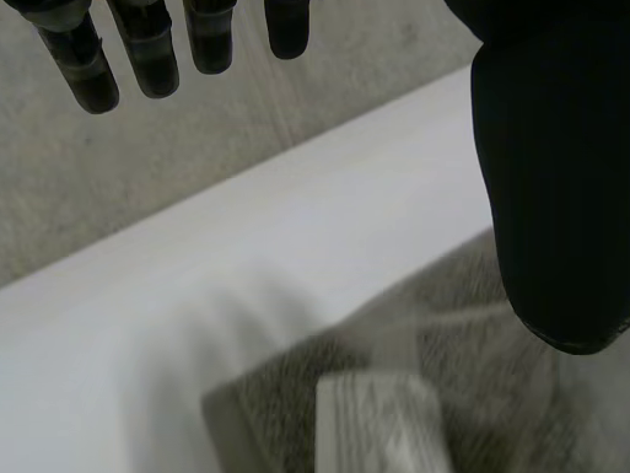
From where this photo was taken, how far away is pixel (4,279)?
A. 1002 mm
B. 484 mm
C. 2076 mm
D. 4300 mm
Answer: B. 484 mm
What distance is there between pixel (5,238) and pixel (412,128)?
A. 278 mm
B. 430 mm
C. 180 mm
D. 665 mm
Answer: B. 430 mm
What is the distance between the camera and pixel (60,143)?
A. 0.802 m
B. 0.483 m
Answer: B. 0.483 m
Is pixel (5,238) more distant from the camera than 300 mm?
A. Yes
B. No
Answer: A. Yes
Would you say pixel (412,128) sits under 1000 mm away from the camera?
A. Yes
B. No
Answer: A. Yes
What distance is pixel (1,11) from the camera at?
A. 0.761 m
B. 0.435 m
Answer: B. 0.435 m
